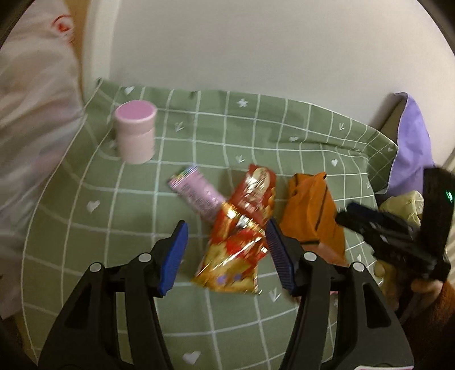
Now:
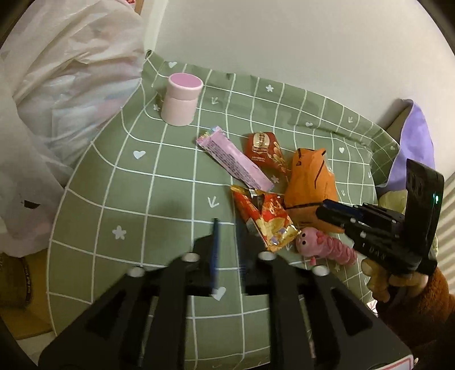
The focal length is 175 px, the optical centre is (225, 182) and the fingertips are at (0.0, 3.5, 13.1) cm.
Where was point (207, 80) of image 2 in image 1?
[168, 103]
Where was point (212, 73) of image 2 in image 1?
[174, 93]
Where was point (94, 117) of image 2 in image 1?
[34, 175]
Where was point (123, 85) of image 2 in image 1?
[60, 132]
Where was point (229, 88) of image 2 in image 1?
[195, 109]
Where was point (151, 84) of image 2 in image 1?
[106, 117]
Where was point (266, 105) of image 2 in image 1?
[241, 123]
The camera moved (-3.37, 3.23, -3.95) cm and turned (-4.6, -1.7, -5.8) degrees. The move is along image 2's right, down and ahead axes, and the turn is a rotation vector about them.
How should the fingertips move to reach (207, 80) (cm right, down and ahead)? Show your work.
Match in image 1: (168, 103)
Lens distortion: too large to triangulate
Depth by eye ~ 26.7 cm
Right of the camera ~ -3.1 cm
Down from the camera ~ -17.7 cm
From the fingertips = (right, down, depth) - fingertips = (-3.1, -17.7, 26.7) - (0.0, 3.5, 13.1) = (-3.1, -21.2, 13.6) cm
Would the fingertips close on that exact spot? no
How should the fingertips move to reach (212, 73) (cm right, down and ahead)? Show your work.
Match in image 1: (174, 93)
Lens distortion: too large to triangulate
Depth by eye ~ 26.4 cm
Right of the camera ~ -2.2 cm
Down from the camera ~ -19.2 cm
From the fingertips = (right, down, depth) - fingertips = (-2.2, -19.2, 26.4) - (0.0, 3.5, 13.1) = (-2.2, -22.7, 13.3) cm
Would the fingertips close on that exact spot? no
